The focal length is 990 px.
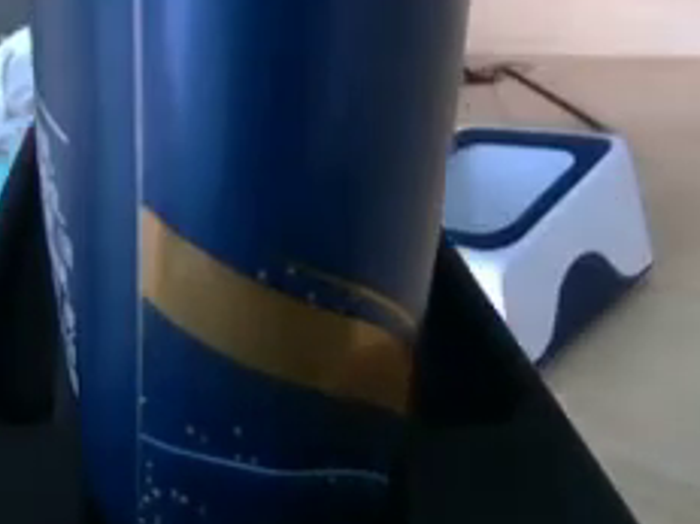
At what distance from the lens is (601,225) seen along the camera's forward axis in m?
0.464

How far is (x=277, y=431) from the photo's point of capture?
0.226ft

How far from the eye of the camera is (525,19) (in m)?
0.807

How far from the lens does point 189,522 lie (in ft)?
0.233

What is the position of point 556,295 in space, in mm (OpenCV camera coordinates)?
(82, 13, 446)

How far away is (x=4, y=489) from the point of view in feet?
0.238

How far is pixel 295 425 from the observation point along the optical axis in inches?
2.72

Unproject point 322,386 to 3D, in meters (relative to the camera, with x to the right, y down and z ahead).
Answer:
(-0.002, 0.008, 0.069)

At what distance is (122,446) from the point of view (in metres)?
0.070

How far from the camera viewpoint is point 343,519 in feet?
0.245

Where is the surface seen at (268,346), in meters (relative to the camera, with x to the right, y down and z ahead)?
(-0.005, 0.006, 0.066)

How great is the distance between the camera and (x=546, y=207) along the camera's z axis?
440mm
